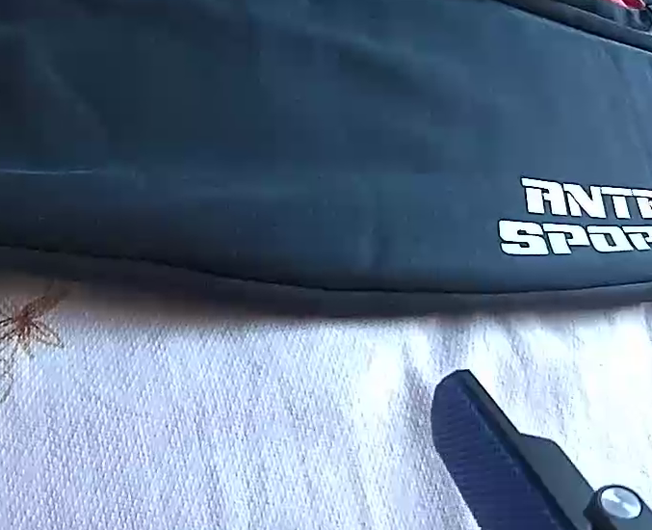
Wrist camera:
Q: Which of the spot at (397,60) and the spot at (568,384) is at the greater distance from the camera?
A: spot at (397,60)
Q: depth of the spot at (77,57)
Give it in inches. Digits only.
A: 8.4
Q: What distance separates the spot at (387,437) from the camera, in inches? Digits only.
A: 6.6
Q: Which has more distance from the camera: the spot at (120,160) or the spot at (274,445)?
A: spot at (120,160)
